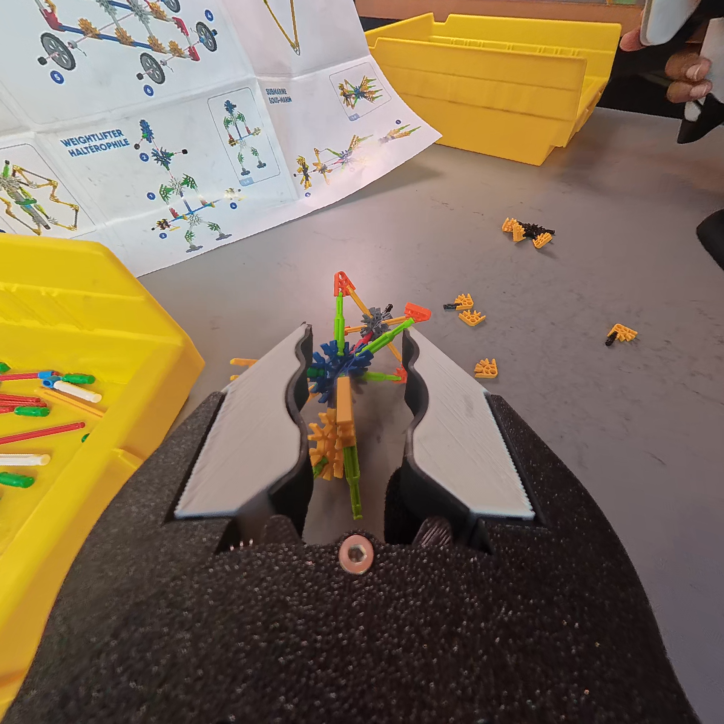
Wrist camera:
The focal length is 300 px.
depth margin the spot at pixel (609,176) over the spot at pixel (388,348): 5.8 inches
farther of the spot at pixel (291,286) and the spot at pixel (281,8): the spot at pixel (281,8)
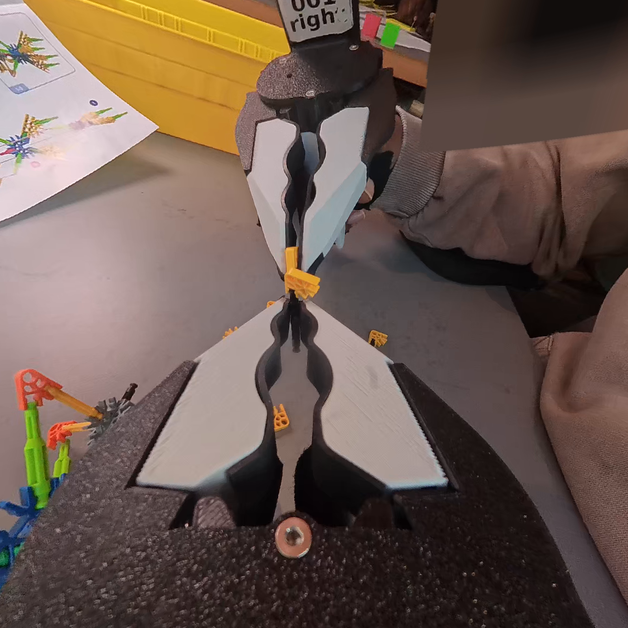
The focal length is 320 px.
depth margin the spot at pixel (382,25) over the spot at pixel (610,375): 16.3 inches
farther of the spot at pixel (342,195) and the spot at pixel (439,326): the spot at pixel (439,326)
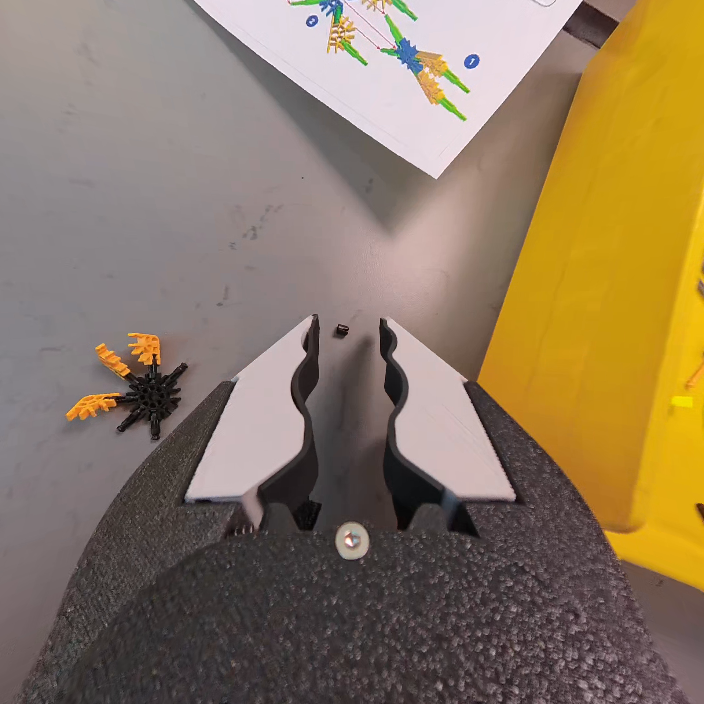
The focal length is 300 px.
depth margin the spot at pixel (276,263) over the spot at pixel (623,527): 3.8 inches
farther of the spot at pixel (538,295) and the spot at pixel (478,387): the spot at pixel (538,295)
